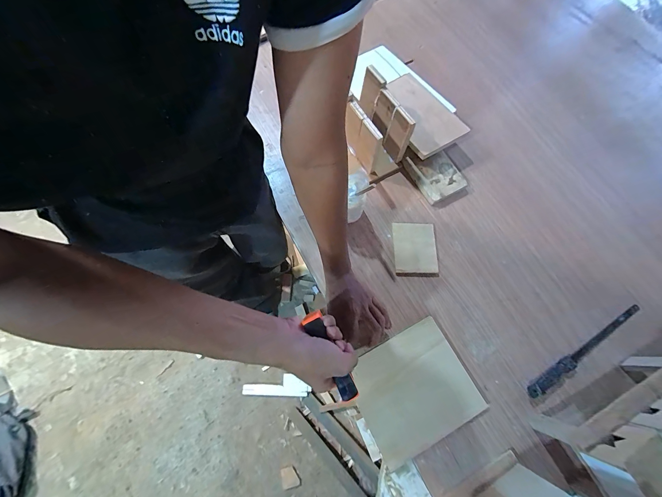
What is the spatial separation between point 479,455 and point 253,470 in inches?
37.27

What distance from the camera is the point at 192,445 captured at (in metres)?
1.093

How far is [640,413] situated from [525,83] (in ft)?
2.496

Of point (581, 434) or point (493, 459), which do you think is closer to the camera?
point (581, 434)

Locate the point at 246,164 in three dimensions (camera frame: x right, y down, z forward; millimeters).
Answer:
(-136, -136, 461)

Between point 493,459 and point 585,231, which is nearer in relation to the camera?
point 493,459

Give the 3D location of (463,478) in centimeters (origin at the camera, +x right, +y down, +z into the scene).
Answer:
(21.7, 37.7, 46.5)

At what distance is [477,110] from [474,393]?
665mm

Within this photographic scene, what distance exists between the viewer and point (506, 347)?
0.535m

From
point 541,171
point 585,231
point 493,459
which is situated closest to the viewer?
point 493,459

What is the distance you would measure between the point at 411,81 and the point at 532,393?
0.698 metres

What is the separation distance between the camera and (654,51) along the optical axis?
78.3cm

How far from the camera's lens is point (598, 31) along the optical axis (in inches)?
31.33

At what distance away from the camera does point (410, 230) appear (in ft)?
1.965

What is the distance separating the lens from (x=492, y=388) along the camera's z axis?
51.2cm

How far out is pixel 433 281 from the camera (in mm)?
573

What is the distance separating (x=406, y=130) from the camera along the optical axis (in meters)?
0.554

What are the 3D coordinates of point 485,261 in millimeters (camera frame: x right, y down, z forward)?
(322, 26, 591)

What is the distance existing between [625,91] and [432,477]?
1.033 meters

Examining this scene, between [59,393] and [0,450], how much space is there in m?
0.211

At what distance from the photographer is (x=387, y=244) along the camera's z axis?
0.595 meters

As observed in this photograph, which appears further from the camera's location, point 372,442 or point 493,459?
point 372,442

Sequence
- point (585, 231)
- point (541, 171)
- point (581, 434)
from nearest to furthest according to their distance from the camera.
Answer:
point (581, 434), point (585, 231), point (541, 171)
